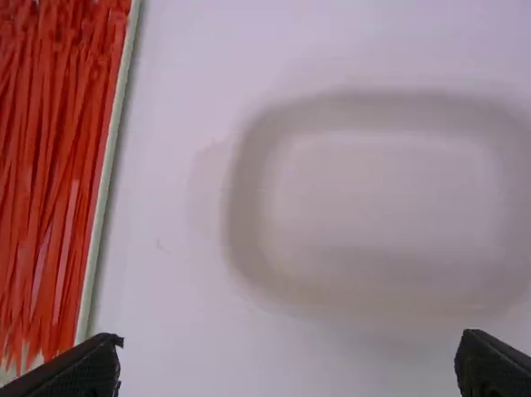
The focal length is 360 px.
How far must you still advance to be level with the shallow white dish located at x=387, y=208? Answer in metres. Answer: 0.15
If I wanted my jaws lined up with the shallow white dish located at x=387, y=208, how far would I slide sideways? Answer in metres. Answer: right by 0.07
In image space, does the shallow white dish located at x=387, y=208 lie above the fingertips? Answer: yes
